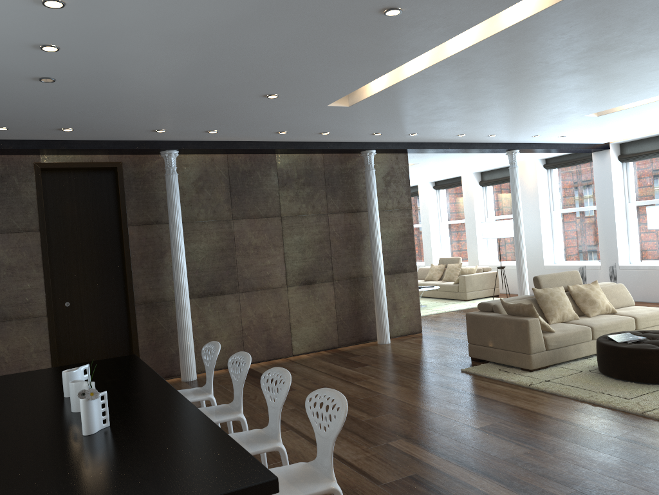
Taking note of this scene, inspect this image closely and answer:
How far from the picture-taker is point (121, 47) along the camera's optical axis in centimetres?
377

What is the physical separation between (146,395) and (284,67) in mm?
2639

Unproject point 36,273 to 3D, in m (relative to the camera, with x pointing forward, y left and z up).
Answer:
(6.69, 3.43, -0.31)

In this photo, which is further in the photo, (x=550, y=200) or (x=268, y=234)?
(x=550, y=200)

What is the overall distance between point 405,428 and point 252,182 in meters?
4.36

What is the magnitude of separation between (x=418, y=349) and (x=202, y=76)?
4.95 meters

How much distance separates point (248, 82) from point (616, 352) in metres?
4.29

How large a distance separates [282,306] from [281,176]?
6.05ft

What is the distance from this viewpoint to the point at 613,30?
4.26 m

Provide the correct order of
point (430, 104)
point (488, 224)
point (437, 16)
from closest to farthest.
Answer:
1. point (437, 16)
2. point (430, 104)
3. point (488, 224)

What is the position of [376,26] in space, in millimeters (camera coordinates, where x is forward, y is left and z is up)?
(3778, -309, 1459)

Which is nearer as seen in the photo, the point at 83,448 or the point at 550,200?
the point at 83,448

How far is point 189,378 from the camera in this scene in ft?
23.5

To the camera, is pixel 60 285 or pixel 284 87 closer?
pixel 284 87

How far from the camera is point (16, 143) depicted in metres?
6.25

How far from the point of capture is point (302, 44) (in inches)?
158

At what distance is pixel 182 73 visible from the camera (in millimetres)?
4434

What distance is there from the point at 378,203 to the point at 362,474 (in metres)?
5.50

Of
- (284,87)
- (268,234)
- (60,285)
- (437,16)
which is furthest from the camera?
(268,234)

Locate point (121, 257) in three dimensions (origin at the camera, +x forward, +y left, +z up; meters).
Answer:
(7.35, 2.68, -0.13)

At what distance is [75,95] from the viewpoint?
478 centimetres

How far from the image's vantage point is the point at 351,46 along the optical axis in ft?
13.5

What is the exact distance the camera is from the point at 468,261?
14590 mm
